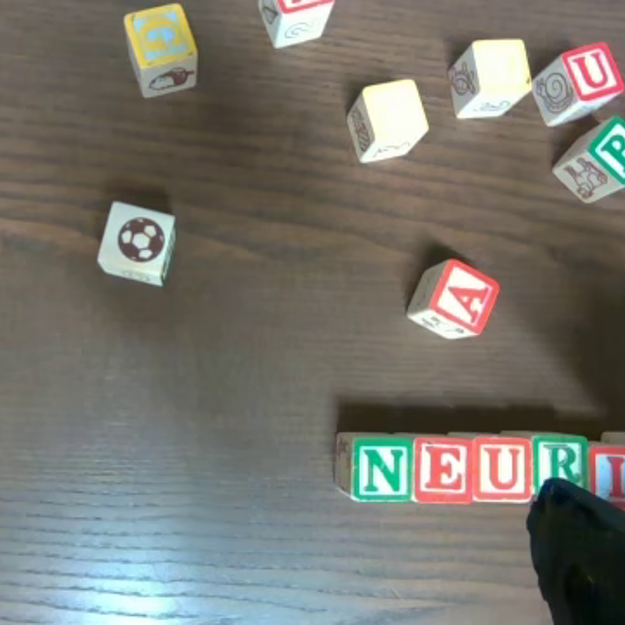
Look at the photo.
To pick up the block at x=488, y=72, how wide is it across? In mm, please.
41

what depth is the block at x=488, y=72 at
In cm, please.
29.8

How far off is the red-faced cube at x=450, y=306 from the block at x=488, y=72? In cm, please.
13.0

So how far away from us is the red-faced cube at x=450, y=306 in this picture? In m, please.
0.277

